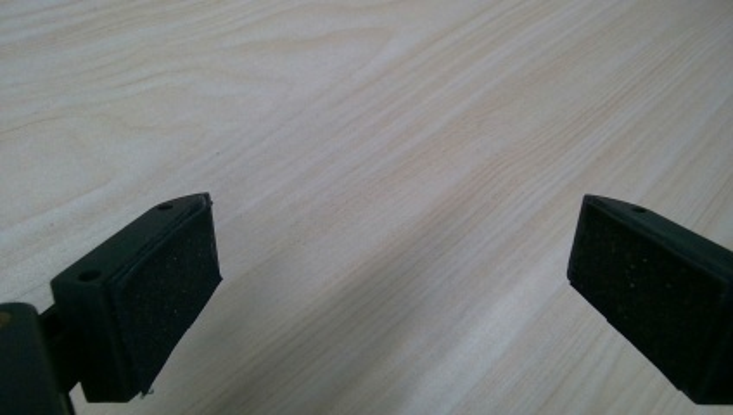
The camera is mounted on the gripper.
(1) Which is nearer to the camera, would you say: the spot at [191, 123] or the spot at [348, 76]?
Solution: the spot at [191, 123]
(2) Give me the depth of the spot at [452, 332].
Solution: about 131 mm
(3) distance from camera to the spot at [178, 134]?
Solution: about 130 mm
